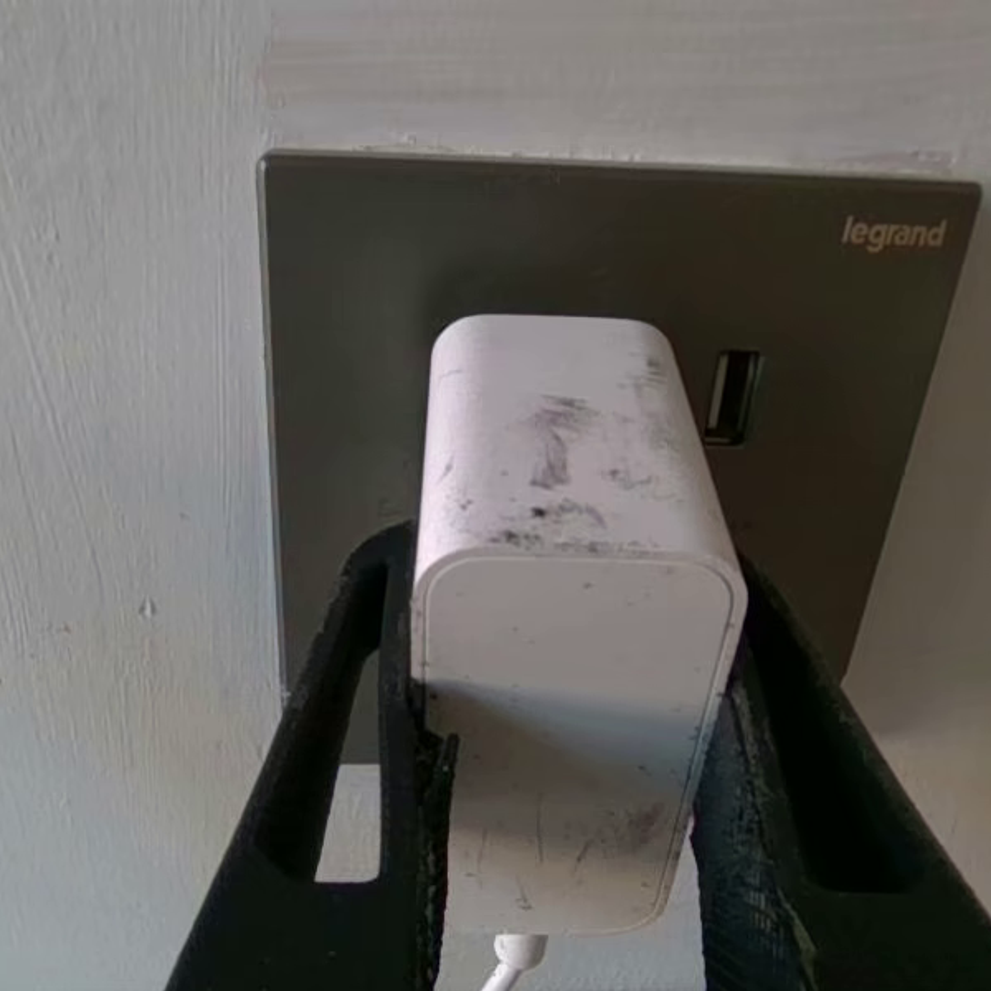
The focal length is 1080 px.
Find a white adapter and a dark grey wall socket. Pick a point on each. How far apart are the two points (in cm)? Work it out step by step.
White adapter: pixel (577, 575), depth ≈ 9.4 cm
Dark grey wall socket: pixel (790, 270), depth ≈ 13.0 cm
Gap in the image plane ≈ 4.9 cm
Depth gap = 13.0 − 9.4 = 3.6 cm
Straight-line distance = √(gap in the image plane² + depth gap²) = √(4.9² + 3.6²) = 6.1 cm
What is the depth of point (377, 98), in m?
0.129
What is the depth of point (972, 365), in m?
0.150
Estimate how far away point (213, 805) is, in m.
0.182
